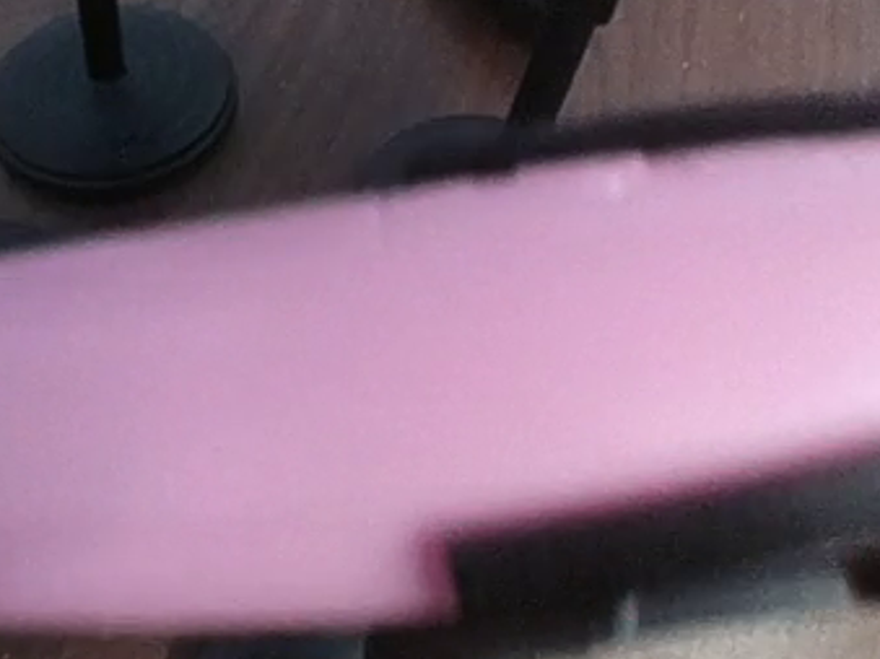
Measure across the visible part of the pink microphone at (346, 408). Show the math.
Actual size: about 3.0 cm
Edge pixels: (316, 206), (378, 624)
Size in pixels = sqrt((378 - 316)^2 + (624 - 206)^2) = 423 px
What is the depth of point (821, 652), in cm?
26.9
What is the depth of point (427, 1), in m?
0.434
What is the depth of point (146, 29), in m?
0.380
